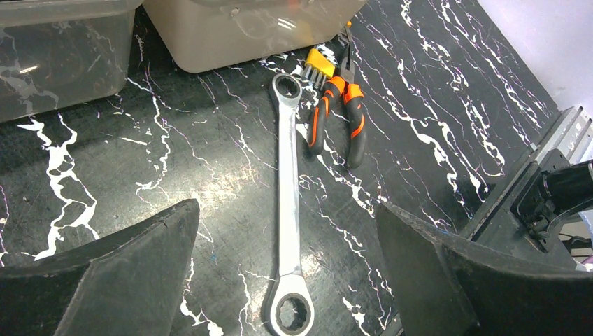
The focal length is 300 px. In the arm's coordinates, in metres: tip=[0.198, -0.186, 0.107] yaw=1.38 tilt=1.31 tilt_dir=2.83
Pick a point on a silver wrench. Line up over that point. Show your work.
Silver wrench: at (289, 290)
Where the gripper would land: (234, 240)
Offset right in the picture ≈ 0.041 m
Offset up in the picture ≈ -0.036 m
Picture right, in the arm's axes = (cos(yaw), sin(yaw)) = (cos(1.38), sin(1.38)) = (0.190, 0.982)
Picture up, in the arm's axes = (-sin(yaw), cos(yaw)) = (-0.982, 0.190)
Move = offset right × picture right + offset up × picture up = 0.041 × (0.190, 0.982) + (-0.036) × (-0.982, 0.190) = (0.043, 0.033) m
Goal = tip + move = (0.198, -0.186) + (0.043, 0.033) = (0.241, -0.153) m
Length of the move = √(0.043² + 0.033²) = 0.054 m
Lined up to begin with (within 0.02 m)? 0.054 ≥ 0.02, so no
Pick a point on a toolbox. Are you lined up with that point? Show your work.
Toolbox: at (64, 36)
Where the gripper would land: (234, 240)
Offset right in the picture ≈ -0.115 m
Offset up in the picture ≈ 0.078 m
Picture right, in the arm's axes = (cos(yaw), sin(yaw)) = (cos(1.38), sin(1.38)) = (0.190, 0.982)
Picture up, in the arm's axes = (-sin(yaw), cos(yaw)) = (-0.982, 0.190)
Move = offset right × picture right + offset up × picture up = -0.115 × (0.190, 0.982) + 0.078 × (-0.982, 0.190) = (-0.098, -0.098) m
Goal = tip + move = (0.198, -0.186) + (-0.098, -0.098) = (0.100, -0.284) m
Length of the move = √((-0.098)² + (-0.098)²) = 0.139 m
Lined up (within 0.02 m)? 0.139 ≥ 0.02, so no
